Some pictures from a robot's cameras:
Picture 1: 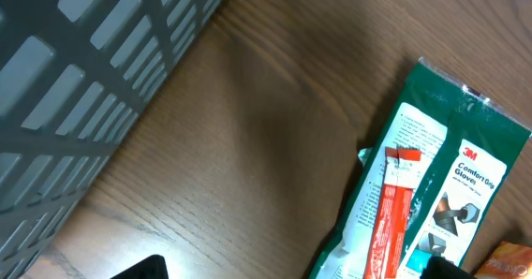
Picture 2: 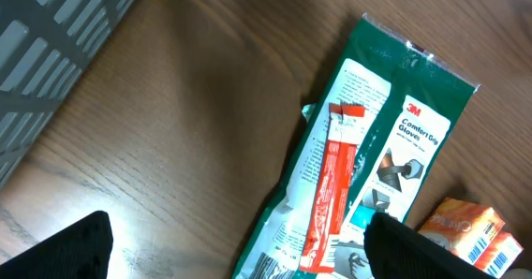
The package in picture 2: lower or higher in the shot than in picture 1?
Higher
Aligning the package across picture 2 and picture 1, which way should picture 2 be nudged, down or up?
Down
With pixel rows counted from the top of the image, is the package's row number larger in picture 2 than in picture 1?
No
